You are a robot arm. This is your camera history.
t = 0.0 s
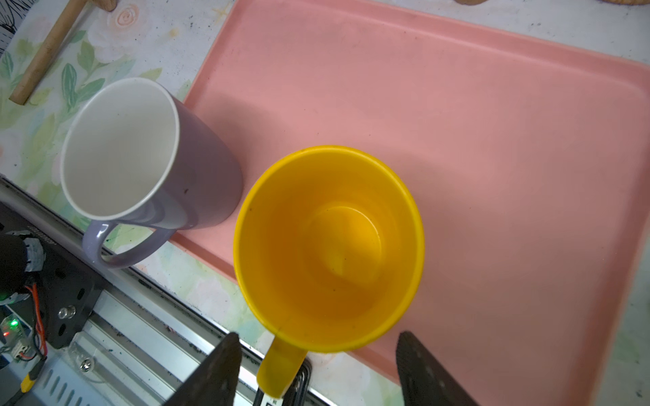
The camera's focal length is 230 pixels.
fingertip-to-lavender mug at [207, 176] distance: 12.8cm
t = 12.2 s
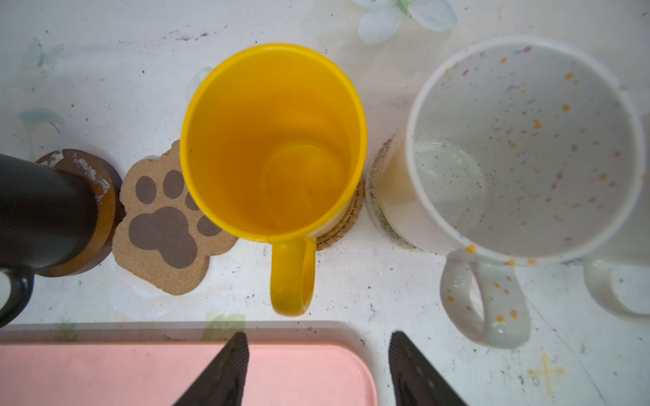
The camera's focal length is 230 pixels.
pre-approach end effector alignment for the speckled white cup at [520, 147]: right 12.3cm / up 6.0cm
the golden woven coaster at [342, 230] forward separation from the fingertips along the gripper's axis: 10.1cm
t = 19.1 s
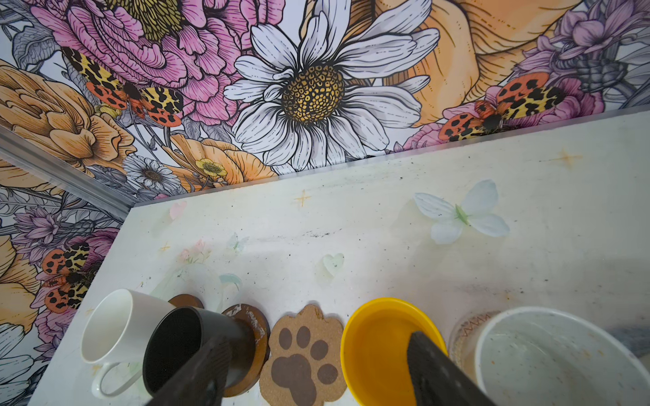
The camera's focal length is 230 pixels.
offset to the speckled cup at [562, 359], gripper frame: right 21.2cm / down 10.4cm / forward 5.8cm
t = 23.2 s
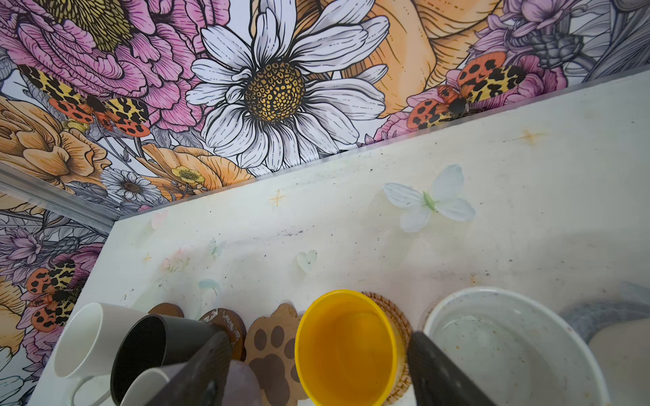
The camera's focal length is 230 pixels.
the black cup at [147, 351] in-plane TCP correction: left 20.7cm / down 17.8cm
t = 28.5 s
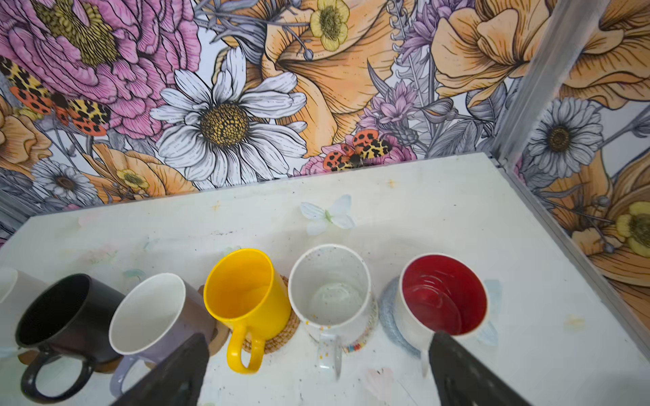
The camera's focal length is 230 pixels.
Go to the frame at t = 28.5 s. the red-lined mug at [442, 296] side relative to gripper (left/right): right
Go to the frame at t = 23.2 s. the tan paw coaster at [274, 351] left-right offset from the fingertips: left 5.4cm
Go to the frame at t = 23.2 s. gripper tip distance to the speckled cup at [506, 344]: 21.3cm
